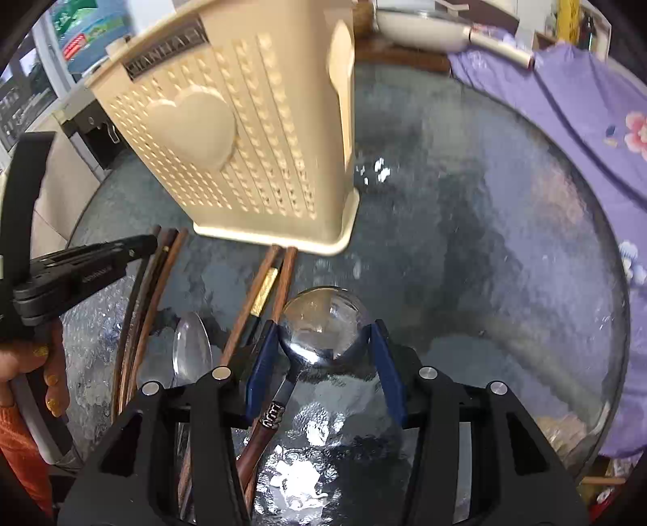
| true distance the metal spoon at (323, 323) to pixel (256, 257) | 3.3 in |
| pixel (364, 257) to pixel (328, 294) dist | 2.2 in |
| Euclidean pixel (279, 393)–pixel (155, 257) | 5.9 in |
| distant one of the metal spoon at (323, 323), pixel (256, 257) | pixel (256, 257) |
